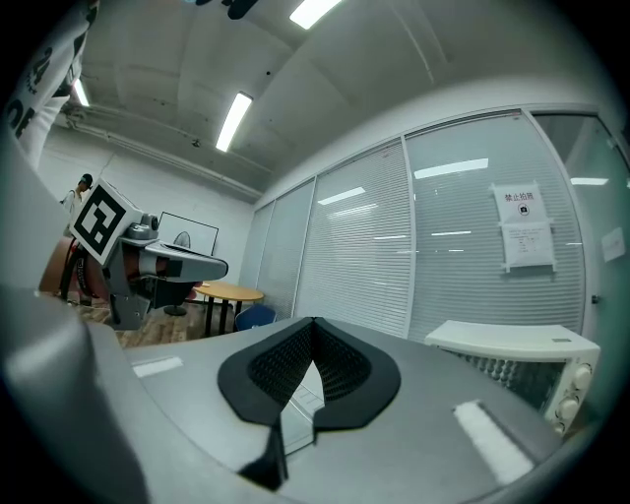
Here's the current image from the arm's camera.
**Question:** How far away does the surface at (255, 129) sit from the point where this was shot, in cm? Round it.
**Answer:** Somewhere near 227 cm.

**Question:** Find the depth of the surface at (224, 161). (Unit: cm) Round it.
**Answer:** Approximately 280 cm.

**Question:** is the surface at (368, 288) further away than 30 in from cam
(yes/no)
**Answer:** yes

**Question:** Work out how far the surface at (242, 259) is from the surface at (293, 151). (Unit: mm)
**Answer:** It's about 2470 mm.

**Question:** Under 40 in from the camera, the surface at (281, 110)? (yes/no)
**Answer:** no

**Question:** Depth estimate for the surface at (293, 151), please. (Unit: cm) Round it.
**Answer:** Its depth is about 254 cm.

